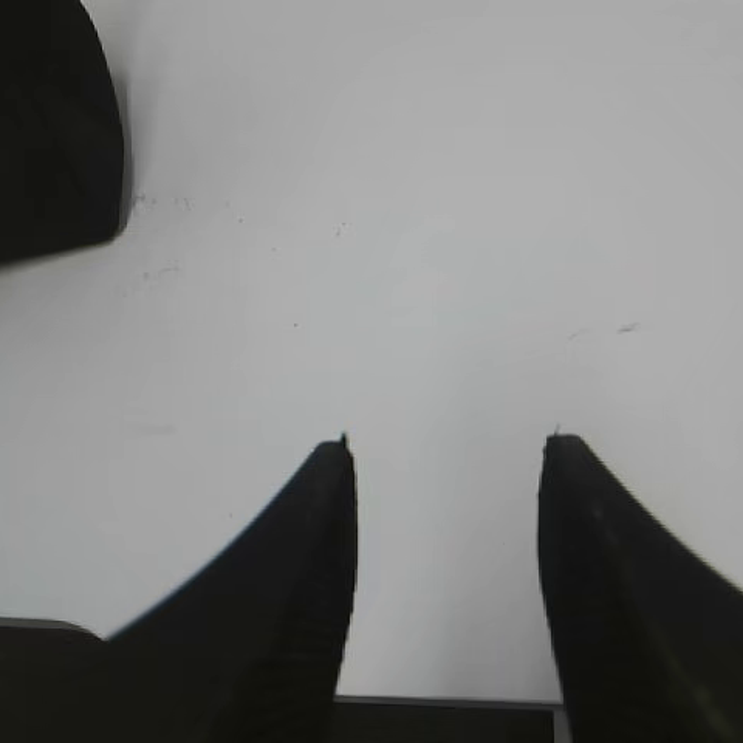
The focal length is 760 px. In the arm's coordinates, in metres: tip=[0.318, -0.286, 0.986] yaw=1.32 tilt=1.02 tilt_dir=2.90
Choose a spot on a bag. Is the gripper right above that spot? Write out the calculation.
Bag: at (30, 126)
Spot straight below the gripper: (450, 703)
Offset right in the image ≈ -0.178 m
Offset up in the image ≈ 0.220 m
Image right, in the arm's axes = (cos(yaw), sin(yaw)) = (cos(1.32), sin(1.32)) = (0.248, 0.969)
Image up, in the arm's axes = (-sin(yaw), cos(yaw)) = (-0.969, 0.248)
Move = offset right × image right + offset up × image up = -0.178 × (0.248, 0.969) + 0.220 × (-0.969, 0.248) = (-0.257, -0.118) m
Target = tip + move = (0.318, -0.286) + (-0.257, -0.118) = (0.061, -0.404) m
Distance to move = √((-0.257)² + (-0.118)²) = 0.283 m
Lined up (within 0.02 m)? 0.283 ≥ 0.02, so no
